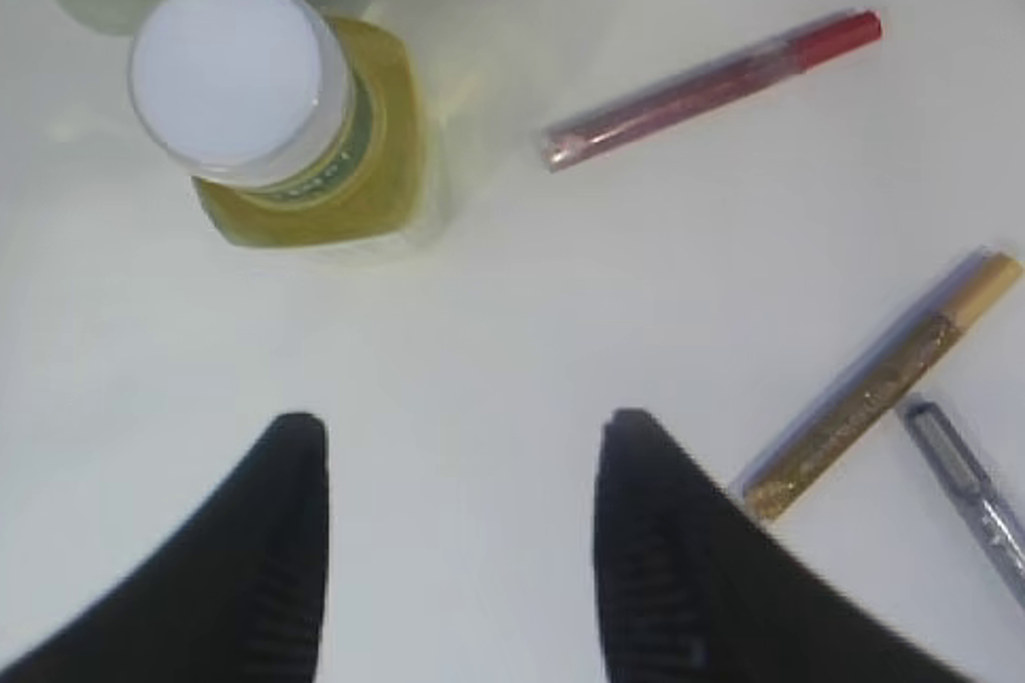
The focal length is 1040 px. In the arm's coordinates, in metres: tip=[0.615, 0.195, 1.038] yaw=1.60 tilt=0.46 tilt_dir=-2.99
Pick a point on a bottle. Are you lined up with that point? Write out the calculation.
Bottle: pixel (232, 81)
Spot straight below the gripper: (490, 355)
Offset right in the picture ≈ -0.046 m
Offset up in the picture ≈ 0.061 m
Picture right, in the arm's axes = (cos(yaw), sin(yaw)) = (cos(1.60), sin(1.60)) = (-0.029, 1.000)
Picture up, in the arm's axes = (-sin(yaw), cos(yaw)) = (-1.000, -0.029)
Move = offset right × picture right + offset up × picture up = -0.046 × (-0.029, 1.000) + 0.061 × (-1.000, -0.029) = (-0.060, -0.048) m
Target = tip + move = (0.615, 0.195) + (-0.060, -0.048) = (0.555, 0.147) m
Length of the move = √((-0.060)² + (-0.048)²) = 0.077 m
Lined up (within 0.02 m)? 0.077 ≥ 0.02, so no
